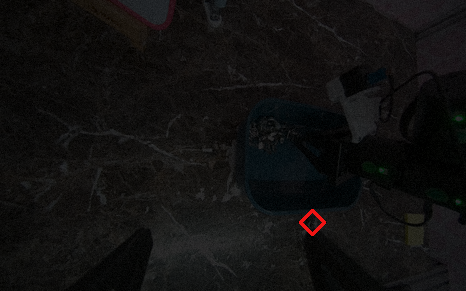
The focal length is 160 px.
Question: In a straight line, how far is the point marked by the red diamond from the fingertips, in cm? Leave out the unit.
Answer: 30.9

